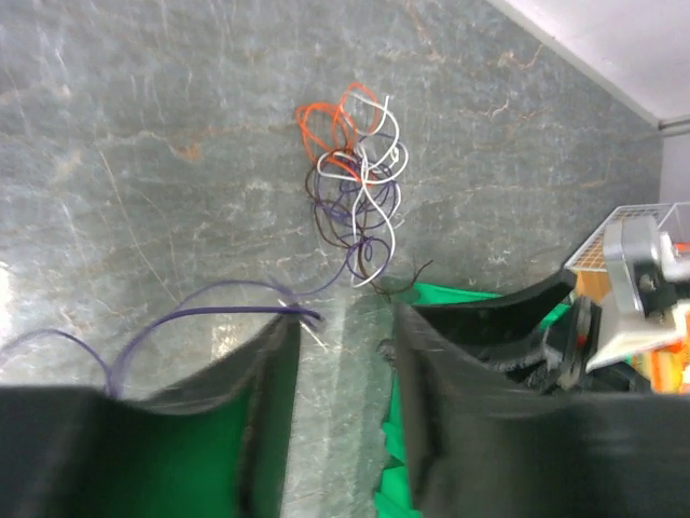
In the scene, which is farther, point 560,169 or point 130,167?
point 560,169

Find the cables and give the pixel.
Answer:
[361, 178]

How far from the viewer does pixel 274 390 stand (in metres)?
0.095

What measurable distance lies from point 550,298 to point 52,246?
31.7 centimetres

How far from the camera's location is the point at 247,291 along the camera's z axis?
1.107 feet

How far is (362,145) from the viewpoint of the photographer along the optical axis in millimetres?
397

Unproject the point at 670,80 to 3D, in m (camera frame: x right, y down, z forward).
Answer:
(0.514, -0.290, 0.675)

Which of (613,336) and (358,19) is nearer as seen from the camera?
(613,336)

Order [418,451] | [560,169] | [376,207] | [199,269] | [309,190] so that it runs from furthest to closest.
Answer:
[560,169] > [376,207] > [309,190] > [199,269] > [418,451]

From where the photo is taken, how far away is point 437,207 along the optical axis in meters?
0.455

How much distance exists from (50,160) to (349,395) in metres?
0.299

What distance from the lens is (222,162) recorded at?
32.3 cm

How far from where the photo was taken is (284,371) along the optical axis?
0.109m

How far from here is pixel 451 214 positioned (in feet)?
1.535

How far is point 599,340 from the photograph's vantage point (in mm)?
223

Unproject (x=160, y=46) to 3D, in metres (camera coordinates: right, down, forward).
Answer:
(-0.135, -0.150, 0.296)

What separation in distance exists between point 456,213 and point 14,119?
0.390 m

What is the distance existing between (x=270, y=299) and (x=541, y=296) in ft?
0.673
